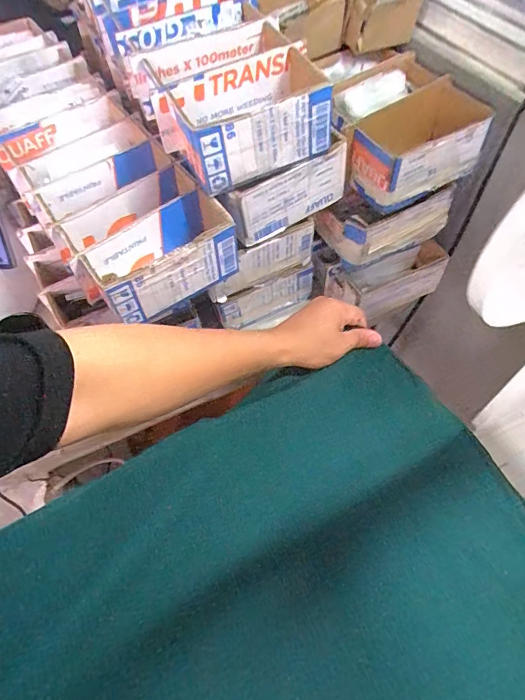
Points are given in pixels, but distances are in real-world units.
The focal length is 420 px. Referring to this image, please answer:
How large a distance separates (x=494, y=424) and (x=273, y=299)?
13.34 inches

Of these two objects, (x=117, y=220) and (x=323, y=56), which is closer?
(x=117, y=220)

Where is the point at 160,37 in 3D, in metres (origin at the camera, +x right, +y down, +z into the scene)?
(-0.127, -0.389, 0.523)

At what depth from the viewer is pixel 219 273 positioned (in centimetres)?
48.2

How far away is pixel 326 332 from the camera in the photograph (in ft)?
1.50

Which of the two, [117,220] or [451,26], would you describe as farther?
[451,26]

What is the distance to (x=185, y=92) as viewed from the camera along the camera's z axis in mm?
450

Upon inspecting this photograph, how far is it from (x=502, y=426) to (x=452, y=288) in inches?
9.64

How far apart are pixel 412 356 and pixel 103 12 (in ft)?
2.30

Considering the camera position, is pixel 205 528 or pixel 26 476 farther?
pixel 26 476

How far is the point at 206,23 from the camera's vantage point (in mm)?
520

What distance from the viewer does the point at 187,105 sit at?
46.4 centimetres

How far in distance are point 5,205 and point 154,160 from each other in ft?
0.80

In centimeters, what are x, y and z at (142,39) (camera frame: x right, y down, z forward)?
(-14.7, -37.8, 51.3)

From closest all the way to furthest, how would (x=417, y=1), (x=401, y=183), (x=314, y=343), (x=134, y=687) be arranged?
(x=134, y=687), (x=314, y=343), (x=401, y=183), (x=417, y=1)

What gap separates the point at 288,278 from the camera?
0.61m

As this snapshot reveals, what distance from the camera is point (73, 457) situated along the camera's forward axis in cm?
58.5

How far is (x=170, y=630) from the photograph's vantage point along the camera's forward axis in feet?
1.19

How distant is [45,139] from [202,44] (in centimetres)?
24.3

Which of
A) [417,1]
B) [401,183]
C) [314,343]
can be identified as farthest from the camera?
[417,1]

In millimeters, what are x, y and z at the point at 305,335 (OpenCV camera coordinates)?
(46, -15, 453)

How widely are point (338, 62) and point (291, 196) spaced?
0.824 ft

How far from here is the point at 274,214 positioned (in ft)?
1.69
